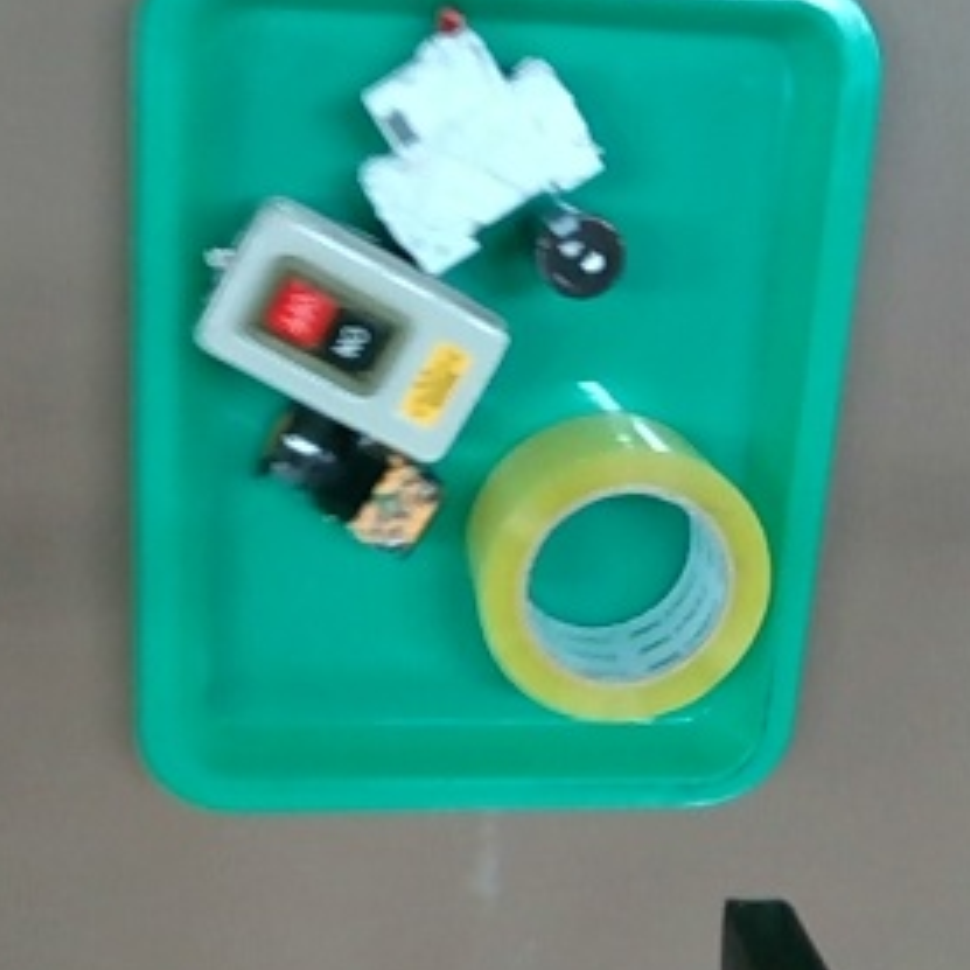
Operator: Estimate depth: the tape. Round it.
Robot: Approximately 53 centimetres
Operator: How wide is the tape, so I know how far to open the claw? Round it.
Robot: Approximately 12 centimetres
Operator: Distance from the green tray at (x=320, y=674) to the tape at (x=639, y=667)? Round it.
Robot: Approximately 13 centimetres
